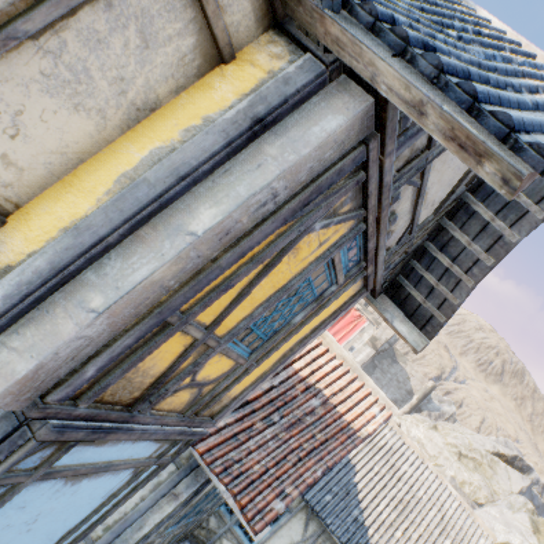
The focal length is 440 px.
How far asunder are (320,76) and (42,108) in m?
1.62

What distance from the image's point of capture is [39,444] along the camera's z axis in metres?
3.15

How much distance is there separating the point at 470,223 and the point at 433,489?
946 cm

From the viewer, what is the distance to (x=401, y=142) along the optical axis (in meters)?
3.41

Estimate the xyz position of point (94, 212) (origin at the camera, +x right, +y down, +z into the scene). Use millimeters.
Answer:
(-1042, -347, 2863)

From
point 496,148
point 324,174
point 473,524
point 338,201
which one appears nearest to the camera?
point 496,148

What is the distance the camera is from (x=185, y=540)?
11.1 m

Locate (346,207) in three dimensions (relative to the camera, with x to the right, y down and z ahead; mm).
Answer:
(670, -561, 3837)

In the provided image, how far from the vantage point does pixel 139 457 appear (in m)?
4.90

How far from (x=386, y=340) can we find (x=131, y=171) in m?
43.8

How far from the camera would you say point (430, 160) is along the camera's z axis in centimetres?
404

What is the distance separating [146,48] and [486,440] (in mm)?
48496

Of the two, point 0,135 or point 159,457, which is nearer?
point 0,135

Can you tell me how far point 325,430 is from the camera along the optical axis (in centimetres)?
823

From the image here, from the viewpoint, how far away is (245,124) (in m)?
2.88

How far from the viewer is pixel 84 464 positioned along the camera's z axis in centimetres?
404

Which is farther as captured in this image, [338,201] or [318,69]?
[338,201]

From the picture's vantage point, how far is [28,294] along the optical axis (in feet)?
9.05

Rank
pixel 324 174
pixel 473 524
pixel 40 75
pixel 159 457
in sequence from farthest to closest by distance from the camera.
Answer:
1. pixel 473 524
2. pixel 159 457
3. pixel 324 174
4. pixel 40 75

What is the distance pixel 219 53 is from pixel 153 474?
4.86 meters

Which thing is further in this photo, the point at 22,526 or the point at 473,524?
the point at 473,524

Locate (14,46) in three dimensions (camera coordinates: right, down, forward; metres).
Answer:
(-1.18, -1.05, 2.33)

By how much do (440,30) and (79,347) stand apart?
11.5 ft
